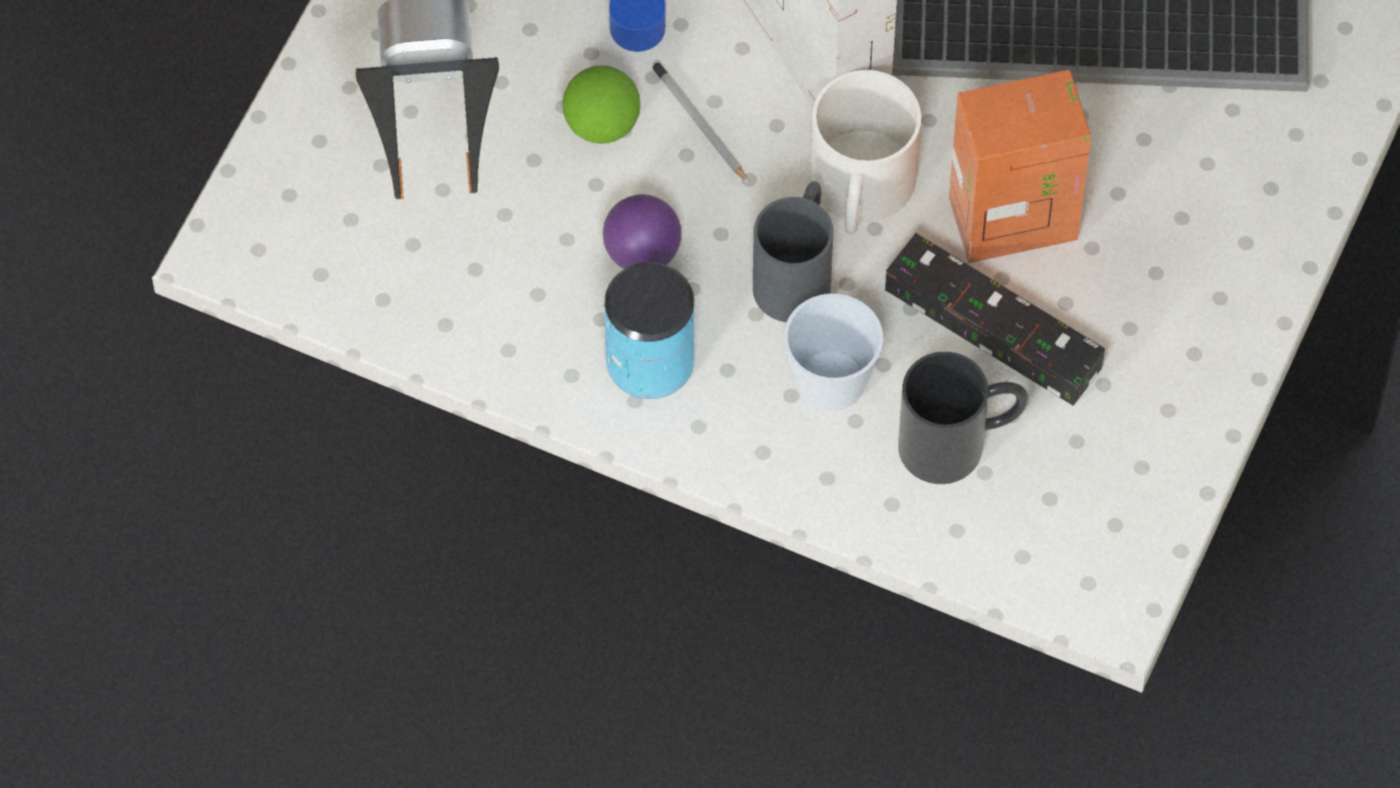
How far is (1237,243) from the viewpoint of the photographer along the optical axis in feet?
14.98

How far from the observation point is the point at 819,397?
4.46 metres

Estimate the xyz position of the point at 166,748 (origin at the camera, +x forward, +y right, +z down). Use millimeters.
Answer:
(5379, -531, 353)

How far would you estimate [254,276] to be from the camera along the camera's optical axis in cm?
454.9

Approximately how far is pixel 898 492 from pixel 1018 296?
196 mm

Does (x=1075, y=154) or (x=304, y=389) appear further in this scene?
(x=304, y=389)

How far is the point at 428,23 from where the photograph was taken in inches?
175.99

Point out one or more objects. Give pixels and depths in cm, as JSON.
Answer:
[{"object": "can", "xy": [649, 330], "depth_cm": 440.1}, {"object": "mug", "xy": [792, 253], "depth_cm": 455.2}]

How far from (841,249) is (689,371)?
0.18m

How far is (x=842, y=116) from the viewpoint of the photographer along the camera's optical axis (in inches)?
180.35

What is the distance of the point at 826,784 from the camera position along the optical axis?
5.36 meters

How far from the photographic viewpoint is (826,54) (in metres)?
4.52

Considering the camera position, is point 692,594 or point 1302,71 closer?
point 1302,71

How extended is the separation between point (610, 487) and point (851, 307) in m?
1.09

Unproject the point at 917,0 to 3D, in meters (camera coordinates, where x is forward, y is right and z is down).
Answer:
(4.656, 0.187, -0.339)

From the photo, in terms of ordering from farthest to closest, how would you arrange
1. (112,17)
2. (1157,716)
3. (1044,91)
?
(112,17)
(1157,716)
(1044,91)

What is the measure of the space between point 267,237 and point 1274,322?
0.85 m

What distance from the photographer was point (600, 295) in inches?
178.78
